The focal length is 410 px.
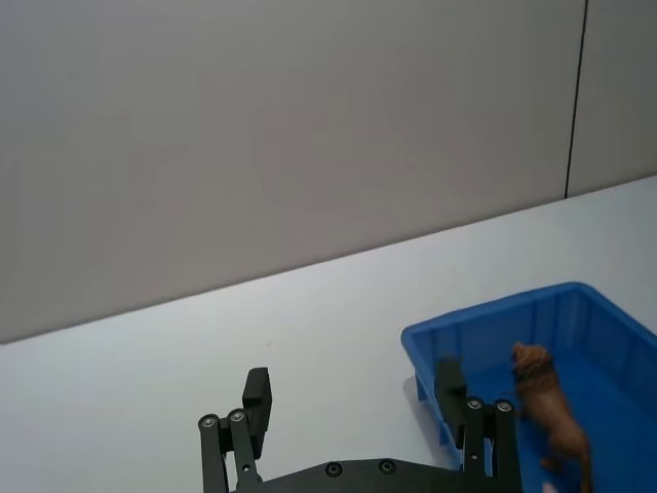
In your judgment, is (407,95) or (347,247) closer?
(407,95)

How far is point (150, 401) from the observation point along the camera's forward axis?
0.415 m

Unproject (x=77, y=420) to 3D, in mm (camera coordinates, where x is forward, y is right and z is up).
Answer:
(406, -257, -182)

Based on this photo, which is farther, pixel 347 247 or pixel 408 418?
pixel 347 247

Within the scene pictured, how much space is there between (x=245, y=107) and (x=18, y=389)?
1.369 ft

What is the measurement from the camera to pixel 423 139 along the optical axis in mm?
553

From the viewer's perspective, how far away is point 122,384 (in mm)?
440

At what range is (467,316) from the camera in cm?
34.8

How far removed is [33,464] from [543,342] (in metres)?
0.487

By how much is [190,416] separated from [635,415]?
15.16 inches

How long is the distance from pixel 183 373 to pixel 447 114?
46.1 centimetres

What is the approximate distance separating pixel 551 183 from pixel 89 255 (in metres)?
0.678

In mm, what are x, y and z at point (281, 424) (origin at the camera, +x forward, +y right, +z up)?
(370, -45, -169)

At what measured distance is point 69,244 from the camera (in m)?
0.509

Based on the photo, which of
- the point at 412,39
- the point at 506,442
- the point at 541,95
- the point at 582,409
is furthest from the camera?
the point at 541,95

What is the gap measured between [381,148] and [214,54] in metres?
0.236

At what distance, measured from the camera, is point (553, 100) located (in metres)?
0.569

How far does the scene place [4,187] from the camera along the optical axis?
465mm

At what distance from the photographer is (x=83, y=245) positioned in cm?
51.4

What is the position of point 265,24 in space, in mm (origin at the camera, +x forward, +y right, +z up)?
(453, -73, 244)

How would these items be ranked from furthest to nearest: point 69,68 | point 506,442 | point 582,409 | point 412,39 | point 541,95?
point 541,95 → point 412,39 → point 69,68 → point 582,409 → point 506,442

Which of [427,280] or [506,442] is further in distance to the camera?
[427,280]

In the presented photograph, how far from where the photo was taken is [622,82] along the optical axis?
580mm
